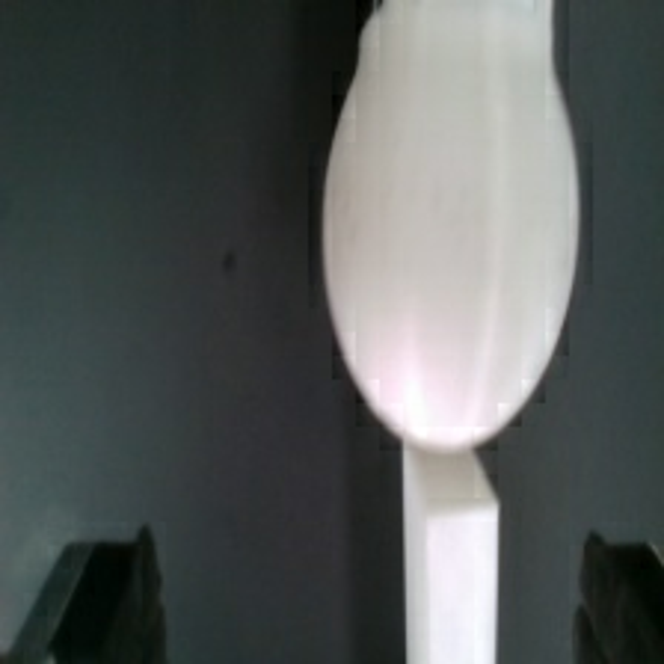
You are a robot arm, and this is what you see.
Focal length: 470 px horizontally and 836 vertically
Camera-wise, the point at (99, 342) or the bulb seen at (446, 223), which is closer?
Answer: Going with the bulb seen at (446, 223).
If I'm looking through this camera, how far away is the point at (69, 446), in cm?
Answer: The point at (69, 446) sits about 15.2 centimeters away.
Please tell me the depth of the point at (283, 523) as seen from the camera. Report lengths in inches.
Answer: 6.4 inches from the camera.
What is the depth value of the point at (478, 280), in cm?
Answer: Roughly 10.1 centimeters from the viewpoint.
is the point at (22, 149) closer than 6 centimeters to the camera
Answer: No.
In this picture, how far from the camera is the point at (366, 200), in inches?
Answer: The depth is 4.2 inches.
